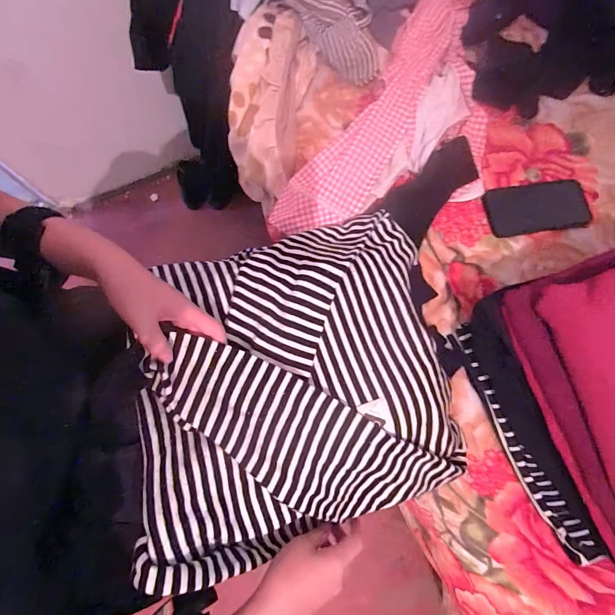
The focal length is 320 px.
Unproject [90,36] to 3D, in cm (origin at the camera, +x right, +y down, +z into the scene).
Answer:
(-39.7, -49.2, 59.8)

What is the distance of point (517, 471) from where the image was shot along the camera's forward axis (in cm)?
41.2

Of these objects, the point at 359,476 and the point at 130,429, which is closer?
the point at 130,429

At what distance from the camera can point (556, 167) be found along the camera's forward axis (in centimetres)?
56.9

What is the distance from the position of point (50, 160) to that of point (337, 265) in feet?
2.438

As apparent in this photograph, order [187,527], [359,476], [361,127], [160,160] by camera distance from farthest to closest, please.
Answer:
[160,160] → [361,127] → [359,476] → [187,527]

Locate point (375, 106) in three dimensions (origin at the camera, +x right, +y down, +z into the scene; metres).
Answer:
(0.102, -0.304, 0.512)

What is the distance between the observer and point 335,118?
0.547 metres

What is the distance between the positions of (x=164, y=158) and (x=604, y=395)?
1.290 metres

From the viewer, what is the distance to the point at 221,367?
34.7 cm

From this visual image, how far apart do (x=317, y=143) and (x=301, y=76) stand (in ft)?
0.348

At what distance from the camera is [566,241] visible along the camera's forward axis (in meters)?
0.532

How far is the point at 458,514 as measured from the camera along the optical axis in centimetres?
45.3

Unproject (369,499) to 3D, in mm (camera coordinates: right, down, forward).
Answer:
(73, 230, 380)

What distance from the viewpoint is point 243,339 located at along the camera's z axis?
15.13 inches

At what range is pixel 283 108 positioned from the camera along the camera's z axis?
1.734 feet

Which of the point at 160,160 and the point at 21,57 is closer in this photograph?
the point at 21,57

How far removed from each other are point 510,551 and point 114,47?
1.122 metres

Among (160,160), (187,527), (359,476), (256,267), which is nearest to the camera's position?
(187,527)

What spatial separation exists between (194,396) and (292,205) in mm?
335

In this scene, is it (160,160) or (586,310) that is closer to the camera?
(586,310)

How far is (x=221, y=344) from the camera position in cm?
34.7

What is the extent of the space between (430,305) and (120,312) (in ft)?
1.308
